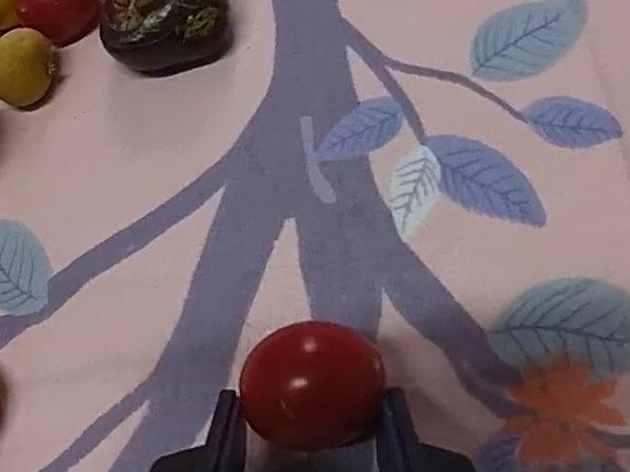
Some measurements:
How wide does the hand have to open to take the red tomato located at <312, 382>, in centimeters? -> I'd say 3.1 centimeters.
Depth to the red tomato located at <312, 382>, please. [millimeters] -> It's 112 millimeters away.
